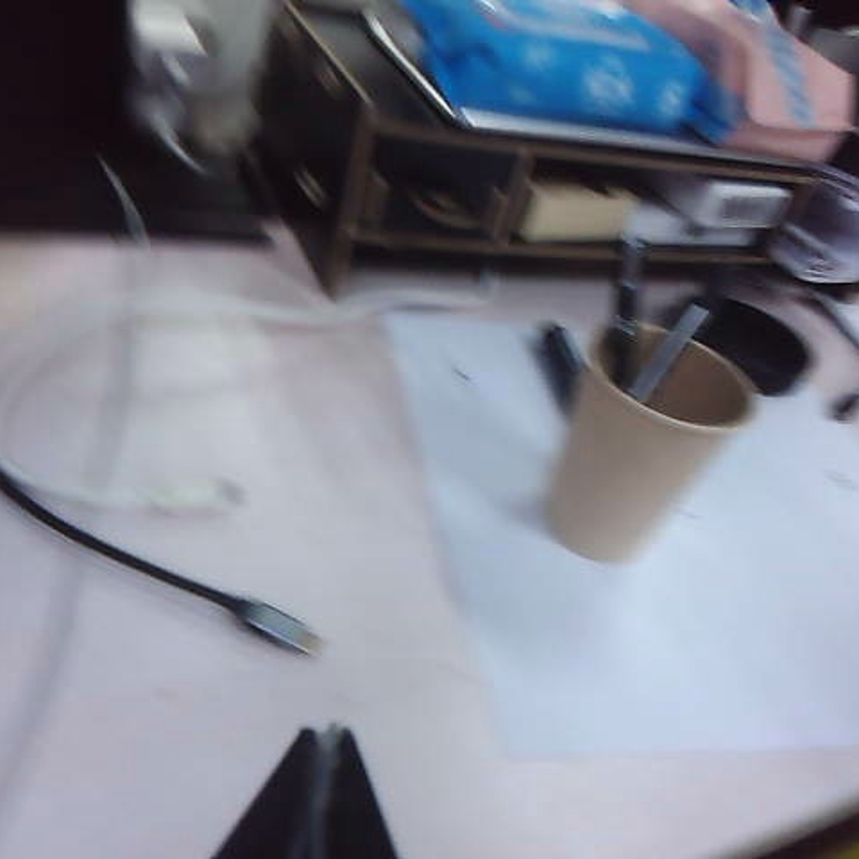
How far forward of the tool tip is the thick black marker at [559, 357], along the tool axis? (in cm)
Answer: 39.8
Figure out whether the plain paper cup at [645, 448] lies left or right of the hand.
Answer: right
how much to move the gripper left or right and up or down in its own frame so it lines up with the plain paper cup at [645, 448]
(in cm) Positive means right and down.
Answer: +10.4, +8.9
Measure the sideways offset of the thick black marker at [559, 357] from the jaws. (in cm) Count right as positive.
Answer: +9.8
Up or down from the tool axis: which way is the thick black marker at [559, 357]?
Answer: down
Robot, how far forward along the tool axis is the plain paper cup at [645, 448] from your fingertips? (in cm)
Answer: 22.5
